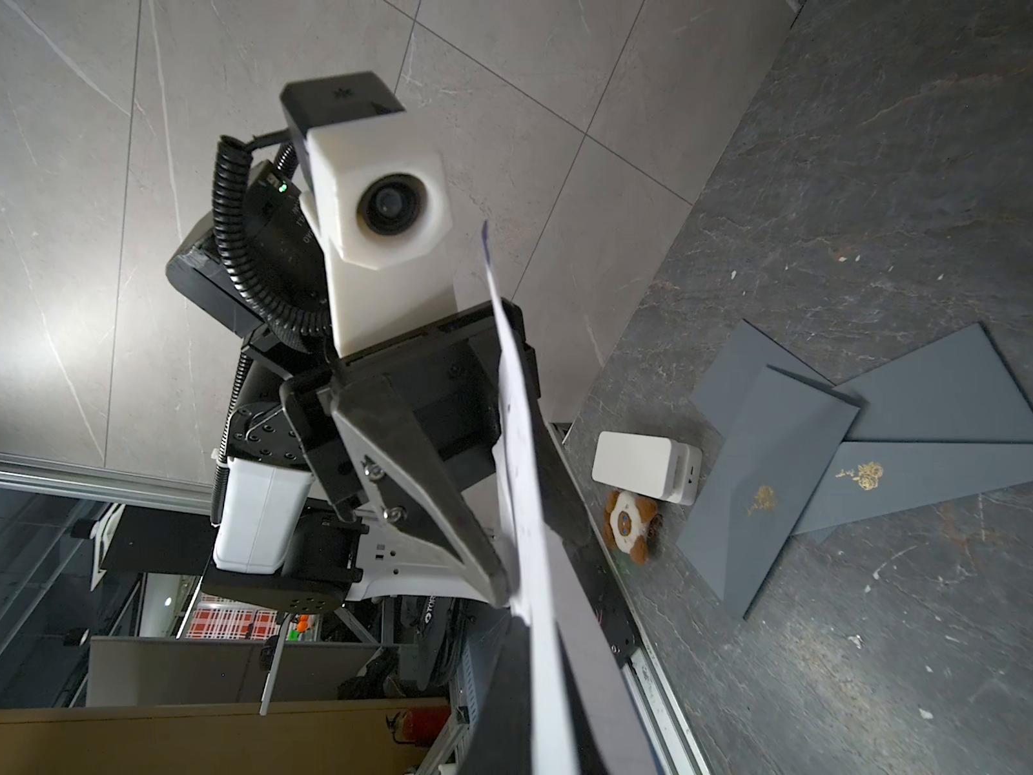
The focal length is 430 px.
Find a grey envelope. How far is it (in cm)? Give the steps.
Pixel: (791, 423)
Edges: (704, 579), (810, 386)
Apparent size = sqrt((810 - 704)**2 + (579 - 386)**2) = 220 px
Real size ~ 22.0 cm
Distance from the camera = focal length * real size / apparent size = 430 * 22.0 / 220 = 43.0 cm
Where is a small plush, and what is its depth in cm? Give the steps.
Pixel: (628, 509)
Edges: (621, 550), (636, 495)
Apparent size = sqrt((636 - 621)**2 + (550 - 495)**2) = 57 px
Real size ~ 7.1 cm
Distance from the camera = focal length * real size / apparent size = 430 * 7.1 / 57 = 53.6 cm
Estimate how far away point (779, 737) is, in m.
0.378
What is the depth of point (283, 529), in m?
0.331
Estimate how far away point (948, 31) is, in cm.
39.7
